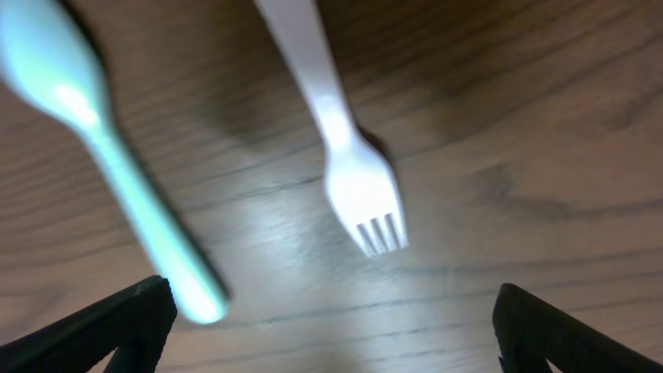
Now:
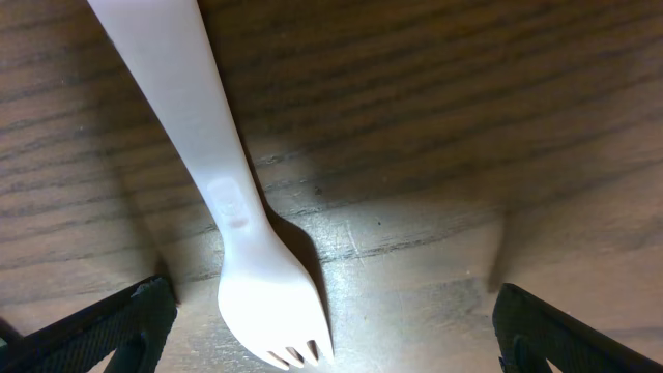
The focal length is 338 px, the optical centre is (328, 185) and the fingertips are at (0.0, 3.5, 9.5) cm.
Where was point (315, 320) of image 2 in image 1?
[394, 202]
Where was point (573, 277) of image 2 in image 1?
[578, 157]
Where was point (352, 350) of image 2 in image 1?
[422, 235]
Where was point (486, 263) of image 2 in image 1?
[509, 150]
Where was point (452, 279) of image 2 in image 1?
[485, 166]
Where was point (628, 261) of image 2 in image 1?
[620, 140]
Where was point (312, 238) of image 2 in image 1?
[388, 142]
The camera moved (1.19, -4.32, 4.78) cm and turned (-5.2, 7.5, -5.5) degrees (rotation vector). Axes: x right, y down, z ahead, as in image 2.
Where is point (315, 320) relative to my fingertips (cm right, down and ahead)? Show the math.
In image 1: (394, 202)
Lens distortion: small
Without the rotation = (394, 202) rotated by (5.2, -7.5, 5.5) degrees = (349, 175)
Disparity in y = 175 - 320 = -145 px
Pixels from centre = 175 - 185 = -10 px
Depth = (focal length × move down - pixels from centre × move ahead) / disparity = (338 × (-4.32) - (-10) × 4.78) / (-145) = (-1460.16 - (-47.8)) / (-145) = -1412.36 / (-145) = 9.7 cm
Right of the camera = (x - centre x) × depth / focal length = (315 - 328) × 9.7 / 338 = -0.4 cm
Down from the camera = (y - centre y) × depth / focal length = (320 - 185) × 9.7 / 338 = 3.9 cm
Offset = (right, down, depth) - fingertips = (-0.4, 3.9, 9.7) - (0.0, 3.5, 9.5) = (-0.4, 0.4, 0.2) cm
If I closed now, would that point be between the fingertips? yes
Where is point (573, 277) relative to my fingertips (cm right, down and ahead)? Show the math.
In image 1: (578, 157)
Lens distortion: small
Without the rotation = (578, 157) rotated by (5.2, -7.5, 5.5) degrees = (520, 150)
Disparity in y = 150 - 277 = -127 px
Pixels from centre = 150 - 185 = -35 px
Depth = (focal length × move down - pixels from centre × move ahead) / disparity = (338 × (-4.32) - (-35) × 4.78) / (-127) = (-1460.16 - (-167.3)) / (-127) = -1292.86 / (-127) = 10.2 cm
Right of the camera = (x - centre x) × depth / focal length = (573 - 328) × 10.2 / 338 = 7.4 cm
Down from the camera = (y - centre y) × depth / focal length = (277 - 185) × 10.2 / 338 = 2.8 cm
Offset = (right, down, depth) - fingertips = (7.4, 2.8, 10.2) - (0.0, 3.5, 9.5) = (7.4, -0.7, 0.7) cm
If I closed now, would that point be between the fingertips? no
